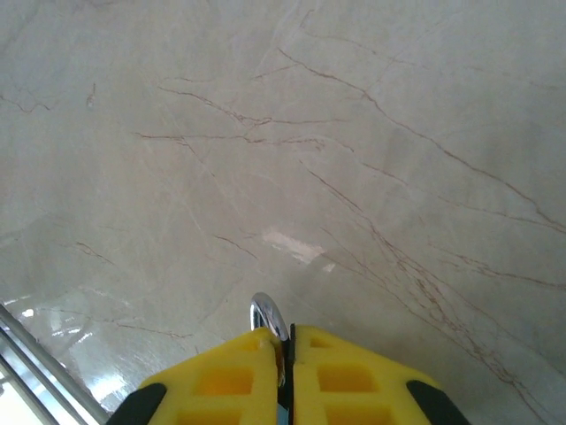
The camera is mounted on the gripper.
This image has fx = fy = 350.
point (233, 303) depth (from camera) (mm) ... 120
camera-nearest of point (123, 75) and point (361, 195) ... point (361, 195)
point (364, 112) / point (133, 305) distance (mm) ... 130
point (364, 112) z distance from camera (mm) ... 83
